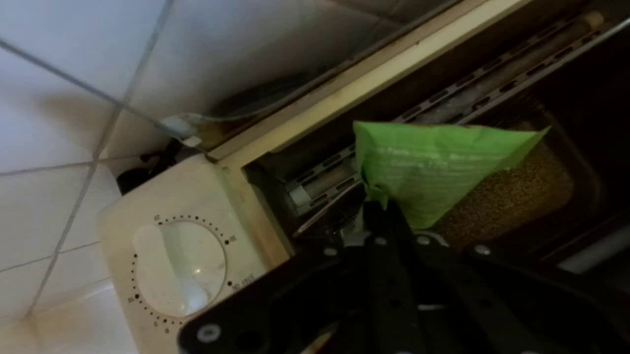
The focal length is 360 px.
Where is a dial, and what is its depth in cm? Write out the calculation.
Pixel: (180, 269)
Edge pixels: (176, 221), (185, 315)
Size in pixels = sqrt((185 - 176)^2 + (315 - 221)^2) = 94 px
Real size ≈ 4.1 cm
Distance = focal length * real size / size in pixels = 360 * 4.1 / 94 = 15.7 cm
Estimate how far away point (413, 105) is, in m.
0.25
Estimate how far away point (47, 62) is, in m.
0.11
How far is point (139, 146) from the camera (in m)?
0.17
